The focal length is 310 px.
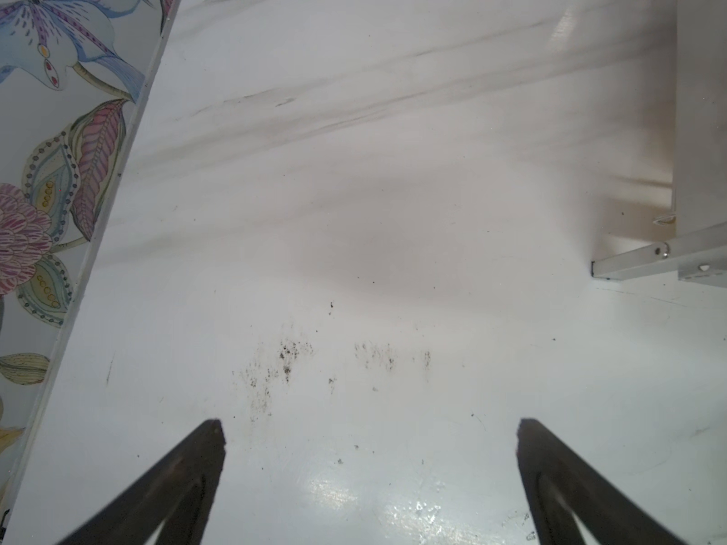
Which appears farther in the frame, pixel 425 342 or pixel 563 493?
pixel 425 342

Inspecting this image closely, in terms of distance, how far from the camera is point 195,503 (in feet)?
0.278

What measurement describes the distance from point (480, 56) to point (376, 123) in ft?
0.315

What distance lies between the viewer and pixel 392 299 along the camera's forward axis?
0.219 meters

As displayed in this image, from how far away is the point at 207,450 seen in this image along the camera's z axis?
89 millimetres

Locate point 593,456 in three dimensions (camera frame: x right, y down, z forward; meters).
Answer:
(0.145, 0.108, 0.191)

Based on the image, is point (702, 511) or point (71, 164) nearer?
point (702, 511)

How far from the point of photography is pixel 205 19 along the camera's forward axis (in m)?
0.269

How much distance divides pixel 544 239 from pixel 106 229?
1.111 ft

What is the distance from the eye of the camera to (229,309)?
0.233 m

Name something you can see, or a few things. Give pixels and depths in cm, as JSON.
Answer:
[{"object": "rack leg", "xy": [701, 118], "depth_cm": 15.3}]

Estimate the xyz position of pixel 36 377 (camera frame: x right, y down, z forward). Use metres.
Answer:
(-0.298, 0.090, 0.290)

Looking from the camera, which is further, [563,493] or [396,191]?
[396,191]

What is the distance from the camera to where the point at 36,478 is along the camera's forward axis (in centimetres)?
23.4

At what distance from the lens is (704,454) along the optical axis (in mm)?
184

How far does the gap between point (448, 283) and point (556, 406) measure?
0.329 ft

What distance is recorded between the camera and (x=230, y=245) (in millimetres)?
239

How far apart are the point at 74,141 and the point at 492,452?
1.372 ft
